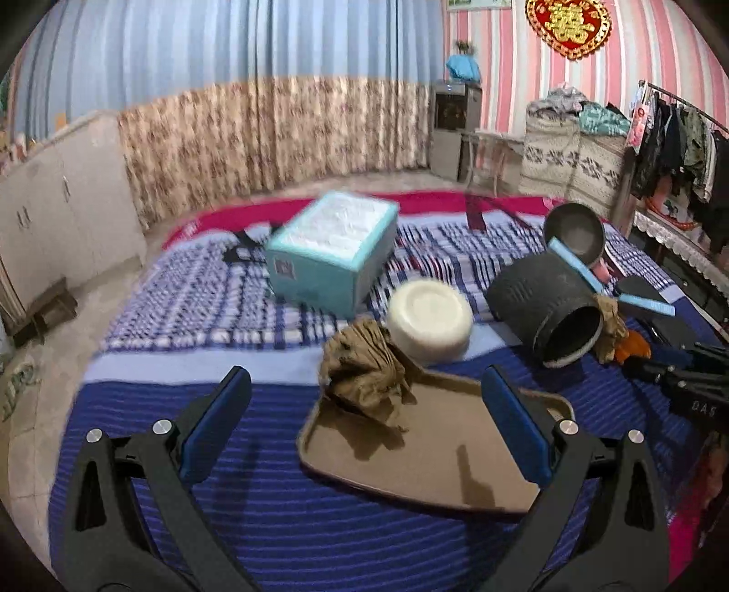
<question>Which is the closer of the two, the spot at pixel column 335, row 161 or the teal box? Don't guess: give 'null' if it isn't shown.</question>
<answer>teal box</answer>
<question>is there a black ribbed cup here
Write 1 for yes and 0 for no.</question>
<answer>1</answer>
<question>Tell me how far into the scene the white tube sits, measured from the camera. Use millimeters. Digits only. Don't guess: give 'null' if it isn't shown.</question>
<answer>null</answer>
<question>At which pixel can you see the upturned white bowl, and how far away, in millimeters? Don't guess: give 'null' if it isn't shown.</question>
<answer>column 431, row 321, 172 mm</answer>
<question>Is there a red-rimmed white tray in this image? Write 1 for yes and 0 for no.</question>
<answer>0</answer>
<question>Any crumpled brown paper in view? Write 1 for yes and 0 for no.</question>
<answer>1</answer>
